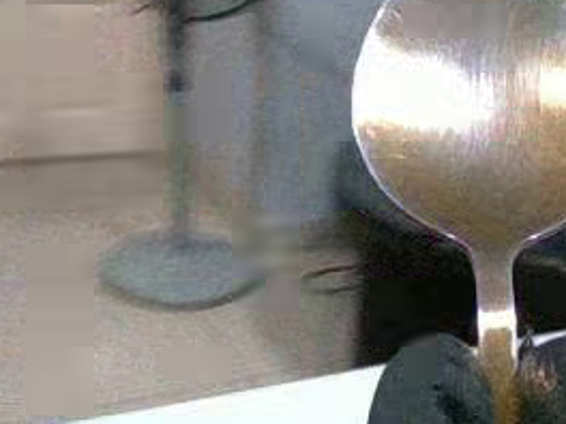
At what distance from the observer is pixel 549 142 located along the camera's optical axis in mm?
116

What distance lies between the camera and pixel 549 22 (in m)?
0.121

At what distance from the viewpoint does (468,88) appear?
121mm

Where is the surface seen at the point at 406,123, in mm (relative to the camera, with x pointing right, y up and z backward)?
(17, 12, -122)

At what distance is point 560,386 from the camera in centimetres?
7.9

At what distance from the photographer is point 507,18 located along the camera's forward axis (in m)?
0.122

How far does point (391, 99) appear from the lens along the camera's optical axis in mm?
123

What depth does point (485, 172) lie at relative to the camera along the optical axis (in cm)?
11.7

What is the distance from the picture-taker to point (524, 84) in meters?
0.119

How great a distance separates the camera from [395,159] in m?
0.121
